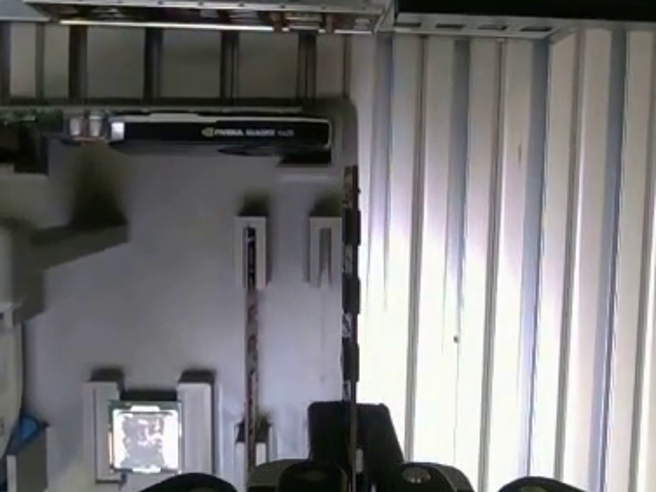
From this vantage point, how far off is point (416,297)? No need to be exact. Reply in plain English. Around 14 inches.
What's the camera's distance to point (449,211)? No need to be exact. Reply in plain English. Depth: 14 inches.
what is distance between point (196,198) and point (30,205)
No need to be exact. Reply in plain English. About 3 inches, straight-line.
